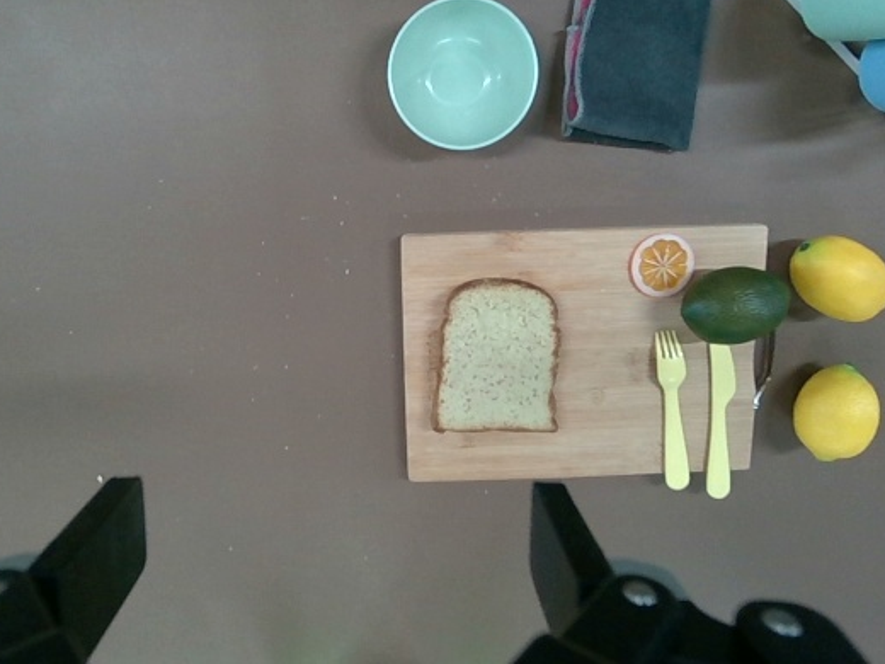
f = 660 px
1. how much left or right till im lined up with the bread
[centimetres] Use signs: + is right.
11.7
2. gripper pushed 30 centimetres where it points... still short of the bread?
yes
